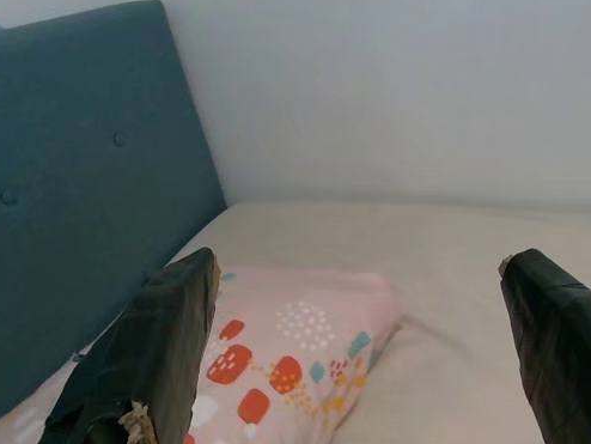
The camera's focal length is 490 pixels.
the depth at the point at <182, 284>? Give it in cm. 8.8 centimeters or so.
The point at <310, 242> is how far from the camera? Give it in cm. Looks like 87.3 centimeters.
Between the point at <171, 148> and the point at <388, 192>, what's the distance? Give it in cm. About 43.1 centimeters apart.
